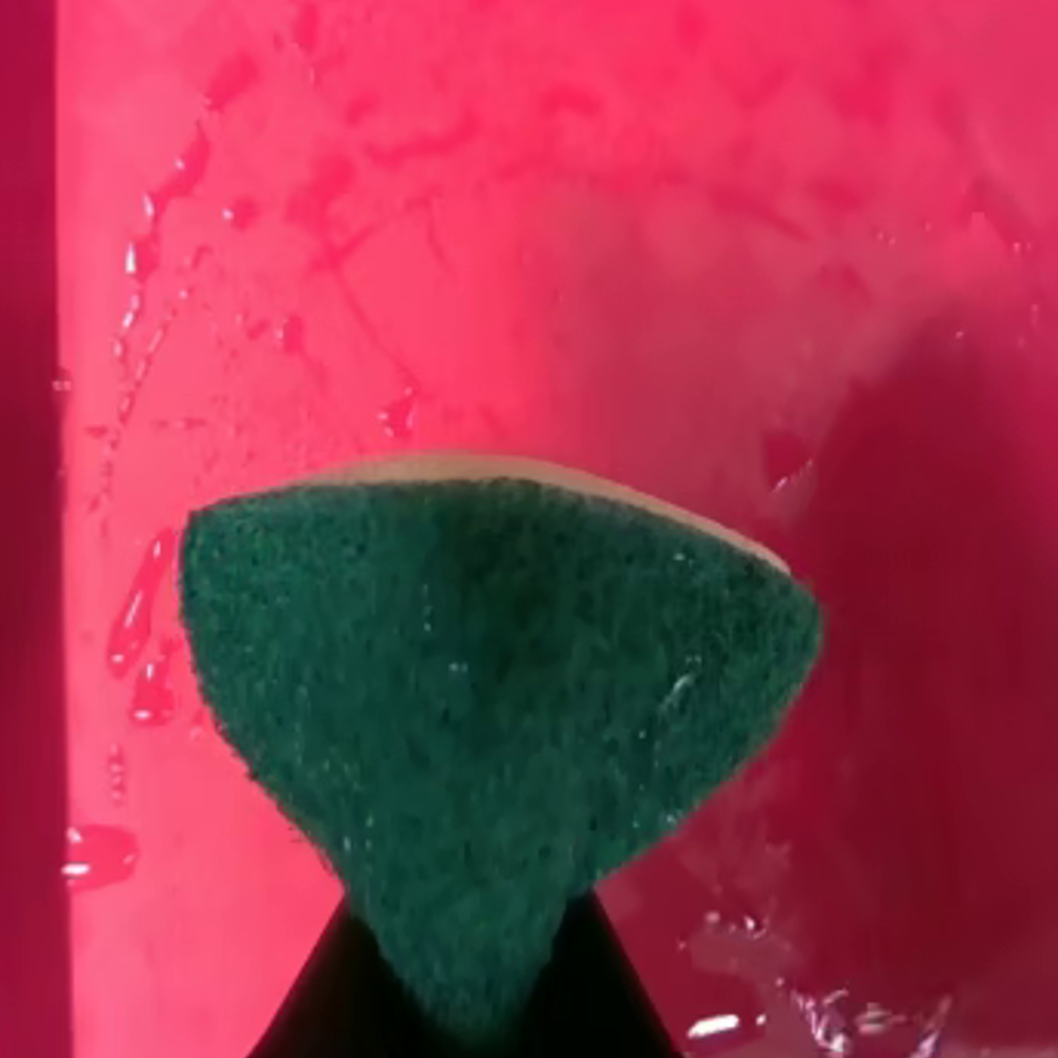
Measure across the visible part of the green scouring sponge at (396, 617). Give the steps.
Actual size ≈ 4.0 cm
Opposite edges: (251, 495), (655, 837)
Size in the image = √((655 − 251)² + (837 − 495)²) = 529 px
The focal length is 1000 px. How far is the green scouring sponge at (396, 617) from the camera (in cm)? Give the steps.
Distance from the camera = focal length × actual size / size in the image = 1000 × 4.0 / 529 = 7.6 cm
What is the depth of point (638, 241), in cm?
15.6
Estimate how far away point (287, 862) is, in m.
0.17
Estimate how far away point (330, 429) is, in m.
0.15
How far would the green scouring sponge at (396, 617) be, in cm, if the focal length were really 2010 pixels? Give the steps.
Distance from the camera = focal length × actual size / size in the image = 2010 × 4.0 / 529 = 15.2 cm
